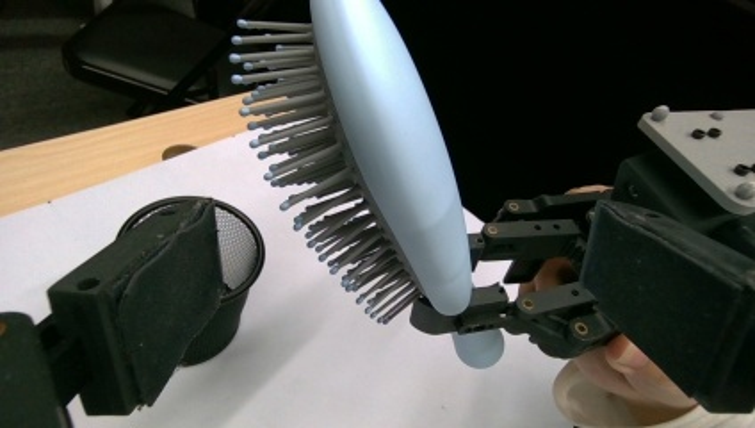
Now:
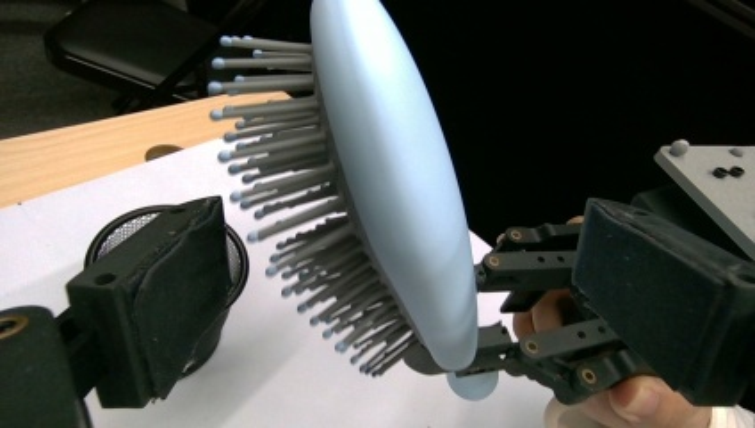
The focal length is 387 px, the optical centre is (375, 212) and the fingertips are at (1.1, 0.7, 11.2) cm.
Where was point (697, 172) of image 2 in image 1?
[676, 134]
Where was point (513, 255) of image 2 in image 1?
[511, 224]
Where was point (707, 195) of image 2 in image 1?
[686, 155]
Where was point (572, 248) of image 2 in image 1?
[569, 218]
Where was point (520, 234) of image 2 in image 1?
[518, 206]
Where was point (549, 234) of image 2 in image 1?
[545, 204]
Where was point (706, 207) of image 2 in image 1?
[685, 168]
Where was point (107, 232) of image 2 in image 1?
[134, 219]
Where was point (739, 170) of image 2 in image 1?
[717, 131]
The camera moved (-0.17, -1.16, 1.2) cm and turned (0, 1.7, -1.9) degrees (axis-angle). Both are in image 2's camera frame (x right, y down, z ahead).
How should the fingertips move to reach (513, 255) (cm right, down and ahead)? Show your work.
Same point in image 1: (511, 224)
Lens distortion: small
With the camera's turn undone = (511, 224) rotated by (0, -1.7, 1.9) degrees = (498, 228)
Disparity in y = 228 - 255 = -27 px
Pixels from centre = 228 - 212 = 16 px
Depth = (focal length * move down - pixels from centre * move ahead) / disparity = (387 * (-1.16) - 16 * 1.2) / (-27) = (-448.92 - 19.2) / (-27) = -468.12 / (-27) = 17.3 cm
Right of the camera = (x - centre x) * depth / focal length = (513 - 375) * 17.3 / 387 = 6.2 cm
Down from the camera = (y - centre y) * depth / focal length = (255 - 212) * 17.3 / 387 = 1.9 cm
From the fingertips = (right, down, depth) - fingertips = (6.2, 1.9, 17.3) - (1.1, 0.7, 11.2) = (5.1, 1.2, 6.1) cm
Between the fingers? no
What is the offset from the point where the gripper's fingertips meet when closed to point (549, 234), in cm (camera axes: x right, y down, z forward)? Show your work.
Same point in image 1: (545, 204)
Lens distortion: small
With the camera's turn undone = (545, 204) rotated by (0, -1.7, 1.9) degrees = (532, 209)
Disparity in y = 209 - 234 = -25 px
Pixels from centre = 209 - 212 = -3 px
Depth = (focal length * move down - pixels from centre * move ahead) / disparity = (387 * (-1.16) - (-3) * 1.2) / (-25) = (-448.92 - (-3.6)) / (-25) = -445.32 / (-25) = 17.8 cm
Right of the camera = (x - centre x) * depth / focal length = (549 - 375) * 17.8 / 387 = 8.0 cm
Down from the camera = (y - centre y) * depth / focal length = (234 - 212) * 17.8 / 387 = 1.0 cm
From the fingertips = (right, down, depth) - fingertips = (8.0, 1.0, 17.8) - (1.1, 0.7, 11.2) = (6.9, 0.3, 6.6) cm
Between the fingers? no
